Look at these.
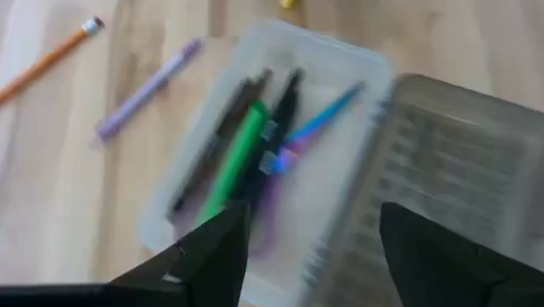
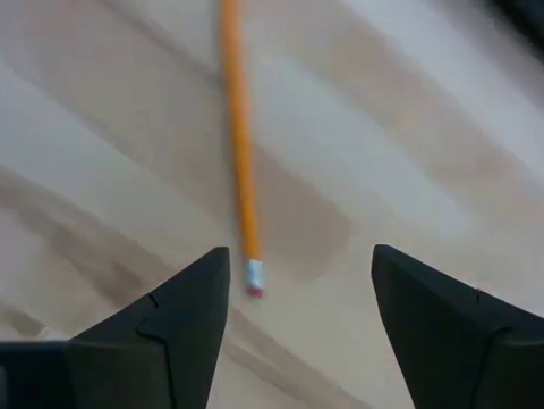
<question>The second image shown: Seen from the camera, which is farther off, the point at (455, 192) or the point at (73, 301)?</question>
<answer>The point at (455, 192)</answer>
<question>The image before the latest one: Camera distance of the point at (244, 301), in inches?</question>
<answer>About 10.2 in</answer>
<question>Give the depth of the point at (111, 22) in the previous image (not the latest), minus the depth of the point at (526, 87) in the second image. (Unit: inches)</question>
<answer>5.3 in</answer>
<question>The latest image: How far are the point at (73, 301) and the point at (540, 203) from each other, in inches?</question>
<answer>About 10.5 in</answer>
